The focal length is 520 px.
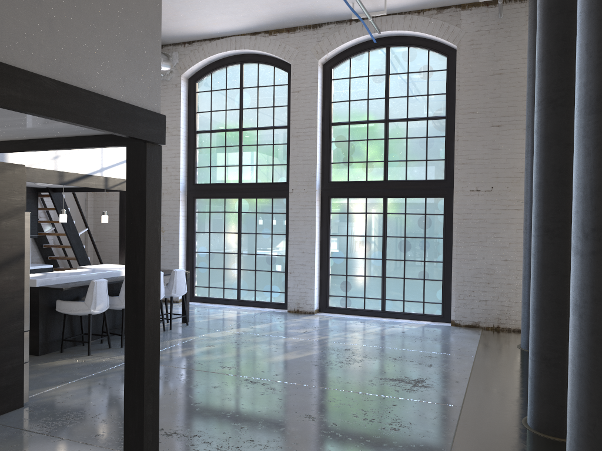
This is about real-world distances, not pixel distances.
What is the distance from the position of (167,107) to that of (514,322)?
790 centimetres

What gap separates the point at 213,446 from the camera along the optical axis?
12.9 feet

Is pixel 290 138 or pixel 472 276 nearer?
pixel 472 276

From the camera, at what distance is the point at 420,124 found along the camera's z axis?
933 centimetres

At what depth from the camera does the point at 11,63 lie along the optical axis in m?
2.38

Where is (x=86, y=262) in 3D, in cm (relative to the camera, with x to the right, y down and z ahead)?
(-423, 57, 1029)

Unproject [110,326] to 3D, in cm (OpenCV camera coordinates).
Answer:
(-279, 136, 763)

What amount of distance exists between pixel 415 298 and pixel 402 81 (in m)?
3.93

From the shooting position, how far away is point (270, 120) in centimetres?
1042

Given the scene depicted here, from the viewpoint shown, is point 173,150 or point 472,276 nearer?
point 472,276

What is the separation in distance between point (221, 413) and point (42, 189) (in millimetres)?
6851

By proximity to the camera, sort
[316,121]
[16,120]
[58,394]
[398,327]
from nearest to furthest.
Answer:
[16,120] → [58,394] → [398,327] → [316,121]

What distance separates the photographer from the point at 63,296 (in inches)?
268

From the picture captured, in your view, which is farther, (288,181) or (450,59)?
(288,181)

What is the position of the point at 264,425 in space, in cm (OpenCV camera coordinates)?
(-30, 161, 437)

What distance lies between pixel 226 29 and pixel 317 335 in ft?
20.0

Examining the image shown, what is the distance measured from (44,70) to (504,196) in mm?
7522

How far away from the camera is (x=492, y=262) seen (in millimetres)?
8599

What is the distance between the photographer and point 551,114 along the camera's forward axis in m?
4.22

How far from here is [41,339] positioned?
21.3 feet

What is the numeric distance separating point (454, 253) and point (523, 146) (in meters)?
2.04

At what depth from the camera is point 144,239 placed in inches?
129

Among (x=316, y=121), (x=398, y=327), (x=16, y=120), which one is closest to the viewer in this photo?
(x=16, y=120)
